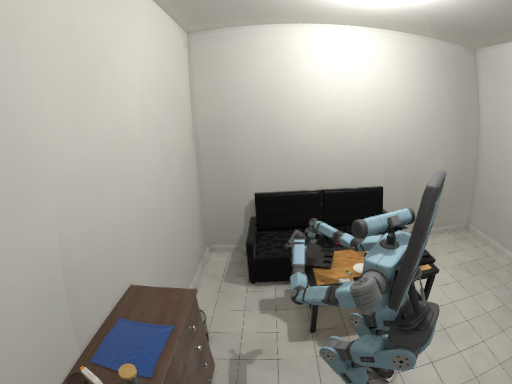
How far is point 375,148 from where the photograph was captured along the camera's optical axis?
2953mm

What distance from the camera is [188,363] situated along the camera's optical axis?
3.529ft

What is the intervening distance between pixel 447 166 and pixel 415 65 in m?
1.504

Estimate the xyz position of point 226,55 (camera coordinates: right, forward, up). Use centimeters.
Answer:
(-35.0, 271.3, 162.0)

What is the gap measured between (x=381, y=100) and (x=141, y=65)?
8.852ft

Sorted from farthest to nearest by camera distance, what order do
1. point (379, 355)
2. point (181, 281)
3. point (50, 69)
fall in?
point (181, 281), point (379, 355), point (50, 69)

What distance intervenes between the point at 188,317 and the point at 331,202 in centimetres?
224.5

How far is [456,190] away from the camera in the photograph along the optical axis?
3047 mm

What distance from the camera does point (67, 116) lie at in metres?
0.905

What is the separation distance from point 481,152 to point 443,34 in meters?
1.843

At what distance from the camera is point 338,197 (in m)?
2.956

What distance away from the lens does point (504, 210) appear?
2334mm

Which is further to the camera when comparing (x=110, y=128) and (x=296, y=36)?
(x=296, y=36)

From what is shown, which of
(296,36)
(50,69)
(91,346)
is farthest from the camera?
(296,36)

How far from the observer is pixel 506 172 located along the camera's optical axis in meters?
2.273

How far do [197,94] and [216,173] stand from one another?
1004 millimetres

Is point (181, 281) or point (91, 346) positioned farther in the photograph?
point (181, 281)

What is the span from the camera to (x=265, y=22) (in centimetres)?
251.7

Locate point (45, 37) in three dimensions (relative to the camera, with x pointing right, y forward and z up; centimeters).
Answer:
(-89.0, 66.9, 65.3)

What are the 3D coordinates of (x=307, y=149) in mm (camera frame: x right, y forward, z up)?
(621, 2999, 512)

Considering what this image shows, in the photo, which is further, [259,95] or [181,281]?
[259,95]

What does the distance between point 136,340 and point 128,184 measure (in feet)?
3.106

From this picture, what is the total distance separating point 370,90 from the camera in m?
2.751
